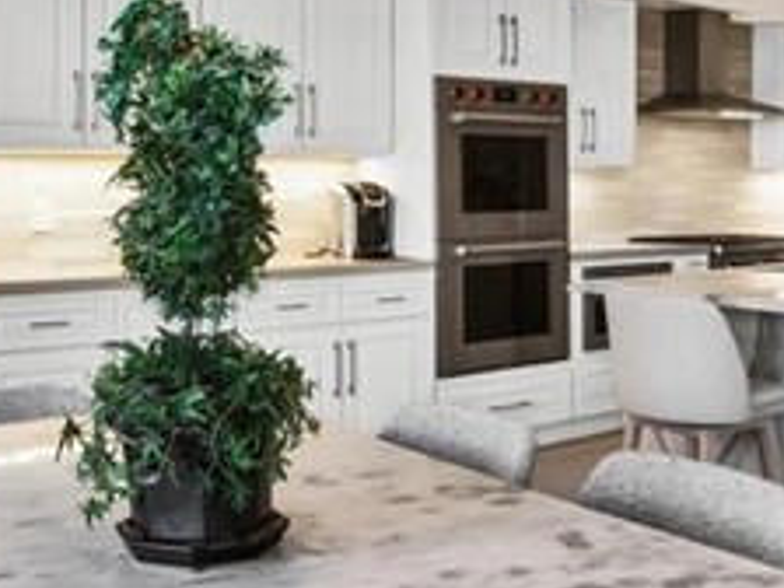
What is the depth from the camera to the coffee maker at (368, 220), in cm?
514.8
